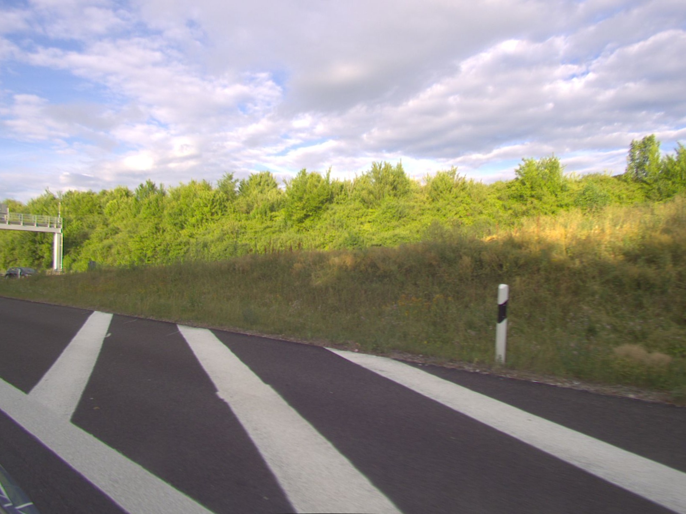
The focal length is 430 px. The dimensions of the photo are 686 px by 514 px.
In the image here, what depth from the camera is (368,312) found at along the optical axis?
28.6ft

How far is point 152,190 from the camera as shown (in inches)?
2919

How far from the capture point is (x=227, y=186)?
6230cm

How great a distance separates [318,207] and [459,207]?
16801 millimetres

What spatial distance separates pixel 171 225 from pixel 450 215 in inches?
1328

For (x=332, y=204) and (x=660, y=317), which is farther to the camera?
(x=332, y=204)

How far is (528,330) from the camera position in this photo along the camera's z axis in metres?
6.89

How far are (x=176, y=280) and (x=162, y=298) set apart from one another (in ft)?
6.06

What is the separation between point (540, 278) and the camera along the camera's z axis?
341 inches

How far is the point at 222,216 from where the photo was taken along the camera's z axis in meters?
59.3

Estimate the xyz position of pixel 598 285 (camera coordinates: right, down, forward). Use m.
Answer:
(4.42, 0.49, 7.56)

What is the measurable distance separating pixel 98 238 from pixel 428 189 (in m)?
46.0

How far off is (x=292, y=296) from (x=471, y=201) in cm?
3993

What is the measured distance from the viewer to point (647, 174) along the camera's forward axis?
4499cm

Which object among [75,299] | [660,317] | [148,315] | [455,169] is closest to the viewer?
[660,317]

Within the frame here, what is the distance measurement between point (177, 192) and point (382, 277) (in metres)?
63.1

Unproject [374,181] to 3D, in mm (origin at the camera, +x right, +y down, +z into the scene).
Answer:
(3969, -9207, 53910)

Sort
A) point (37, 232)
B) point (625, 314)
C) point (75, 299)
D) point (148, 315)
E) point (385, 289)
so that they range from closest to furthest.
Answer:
point (625, 314)
point (385, 289)
point (148, 315)
point (75, 299)
point (37, 232)

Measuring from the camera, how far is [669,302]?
6954 millimetres

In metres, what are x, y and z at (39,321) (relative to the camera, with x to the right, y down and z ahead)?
(-7.35, 1.52, 10.10)

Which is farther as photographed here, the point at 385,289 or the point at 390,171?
the point at 390,171

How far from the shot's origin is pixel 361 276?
11276mm

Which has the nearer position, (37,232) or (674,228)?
(674,228)
